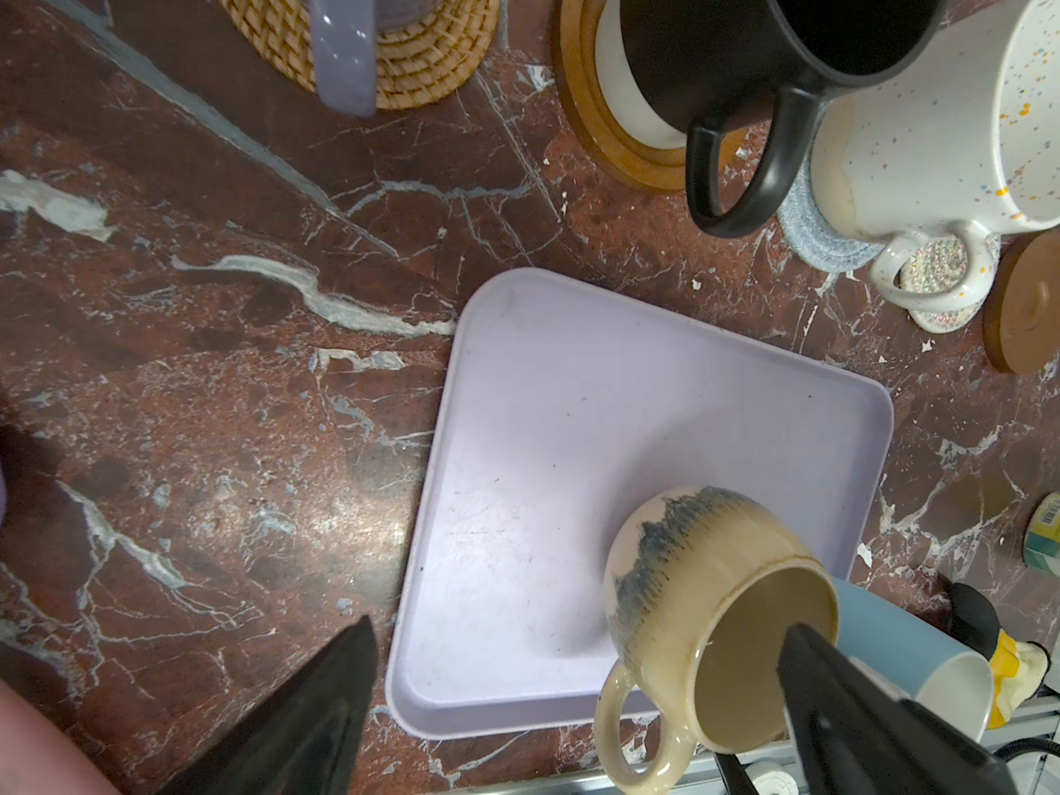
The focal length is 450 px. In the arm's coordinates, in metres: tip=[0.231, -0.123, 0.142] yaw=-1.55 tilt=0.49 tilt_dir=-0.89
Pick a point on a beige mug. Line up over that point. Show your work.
Beige mug: pixel (713, 578)
Where the gripper would land: (464, 461)
Gap right in the picture ~ 0.086 m
Gap up in the picture ~ -0.035 m
Picture right, in the arm's axes = (cos(yaw), sin(yaw)) = (cos(-1.55), sin(-1.55)) = (0.021, -1.000)
Picture up, in the arm's axes = (-sin(yaw), cos(yaw)) = (1.000, 0.021)
Move = gap right * picture right + gap up * picture up = 0.086 * (0.021, -1.000) + (-0.035) * (1.000, 0.021) = (-0.033, -0.087) m
New position = tip + move = (0.231, -0.123) + (-0.033, -0.087) = (0.198, -0.210) m
Distance to move = sqrt((-0.033)**2 + (-0.087)**2) = 0.093 m
Lined up to begin with (within 0.02 m)? 0.093 >= 0.02, so no
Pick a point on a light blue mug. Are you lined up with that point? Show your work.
Light blue mug: pixel (899, 647)
Where the gripper would land: (464, 461)
Gap right in the picture ~ 0.204 m
Gap up in the picture ~ -0.094 m
Picture right, in the arm's axes = (cos(yaw), sin(yaw)) = (cos(-1.55), sin(-1.55)) = (0.021, -1.000)
Picture up, in the arm's axes = (-sin(yaw), cos(yaw)) = (1.000, 0.021)
Move = gap right * picture right + gap up * picture up = 0.204 * (0.021, -1.000) + (-0.094) * (1.000, 0.021) = (-0.090, -0.206) m
New position = tip + move = (0.231, -0.123) + (-0.090, -0.206) = (0.141, -0.329) m
Distance to move = sqrt((-0.090)**2 + (-0.206)**2) = 0.225 m
Lined up (within 0.02 m)? 0.225 >= 0.02, so no
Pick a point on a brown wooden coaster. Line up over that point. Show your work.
Brown wooden coaster: pixel (642, 167)
Where the gripper would land: (464, 461)
Gap right in the picture ~ 0.088 m
Gap up in the picture ~ 0.130 m
Picture right, in the arm's axes = (cos(yaw), sin(yaw)) = (cos(-1.55), sin(-1.55)) = (0.021, -1.000)
Picture up, in the arm's axes = (-sin(yaw), cos(yaw)) = (1.000, 0.021)
Move = gap right * picture right + gap up * picture up = 0.088 * (0.021, -1.000) + 0.130 * (1.000, 0.021) = (0.132, -0.085) m
New position = tip + move = (0.231, -0.123) + (0.132, -0.085) = (0.363, -0.208) m
Distance to move = sqrt(0.132**2 + (-0.085)**2) = 0.157 m
Lined up to begin with (within 0.02 m)? 0.157 >= 0.02, so no
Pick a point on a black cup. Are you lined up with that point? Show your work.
Black cup: pixel (731, 61)
Where the gripper would land: (464, 461)
Gap right in the picture ~ 0.072 m
Gap up in the picture ~ 0.138 m
Picture right, in the arm's axes = (cos(yaw), sin(yaw)) = (cos(-1.55), sin(-1.55)) = (0.021, -1.000)
Picture up, in the arm's axes = (-sin(yaw), cos(yaw)) = (1.000, 0.021)
Move = gap right * picture right + gap up * picture up = 0.072 * (0.021, -1.000) + 0.138 * (1.000, 0.021) = (0.140, -0.069) m
New position = tip + move = (0.231, -0.123) + (0.140, -0.069) = (0.371, -0.192) m
Distance to move = sqrt(0.140**2 + (-0.069)**2) = 0.156 m
Lined up (within 0.02 m)? 0.156 >= 0.02, so no
